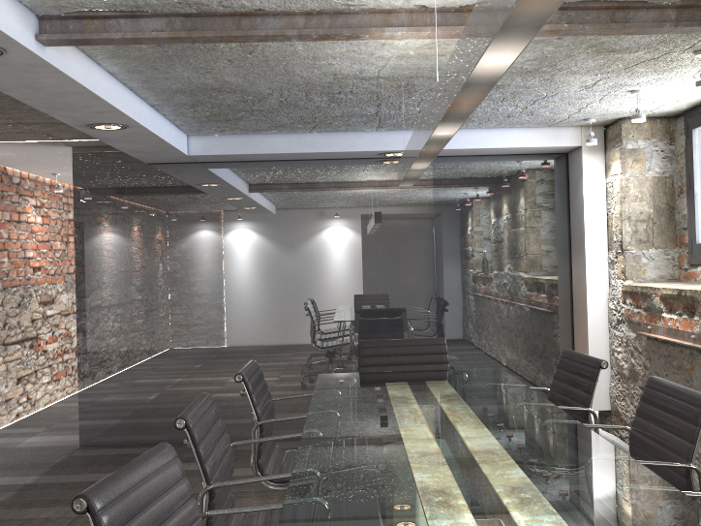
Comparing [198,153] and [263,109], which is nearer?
[263,109]

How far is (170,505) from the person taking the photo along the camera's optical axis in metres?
1.93

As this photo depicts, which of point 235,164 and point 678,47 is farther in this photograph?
point 235,164

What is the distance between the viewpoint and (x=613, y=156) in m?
5.66

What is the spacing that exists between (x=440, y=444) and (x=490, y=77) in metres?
1.20

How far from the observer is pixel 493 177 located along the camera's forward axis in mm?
6223

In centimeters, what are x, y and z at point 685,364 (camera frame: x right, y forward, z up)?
(178, 450, -54)

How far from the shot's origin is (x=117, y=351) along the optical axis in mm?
6242

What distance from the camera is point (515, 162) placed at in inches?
245

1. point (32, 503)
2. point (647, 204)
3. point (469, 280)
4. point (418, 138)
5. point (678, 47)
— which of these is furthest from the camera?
point (469, 280)

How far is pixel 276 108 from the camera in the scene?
4915 mm

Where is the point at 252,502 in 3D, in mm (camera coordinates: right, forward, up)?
(-520, 4593, -1268)

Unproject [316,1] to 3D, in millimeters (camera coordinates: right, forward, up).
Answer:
(-117, 2936, 896)

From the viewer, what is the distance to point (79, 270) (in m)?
6.24

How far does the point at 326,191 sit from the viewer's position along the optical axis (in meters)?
6.25

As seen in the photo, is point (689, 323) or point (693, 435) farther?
point (689, 323)

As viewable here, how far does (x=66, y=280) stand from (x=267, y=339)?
1.46m

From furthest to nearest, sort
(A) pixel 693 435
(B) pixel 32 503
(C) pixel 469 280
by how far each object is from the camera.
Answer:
(C) pixel 469 280, (B) pixel 32 503, (A) pixel 693 435

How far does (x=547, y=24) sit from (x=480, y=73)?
4.74ft

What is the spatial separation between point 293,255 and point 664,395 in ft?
12.5

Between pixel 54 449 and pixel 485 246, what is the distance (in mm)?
3256

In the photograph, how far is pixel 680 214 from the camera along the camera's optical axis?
18.0 ft

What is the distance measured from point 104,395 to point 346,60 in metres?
3.53
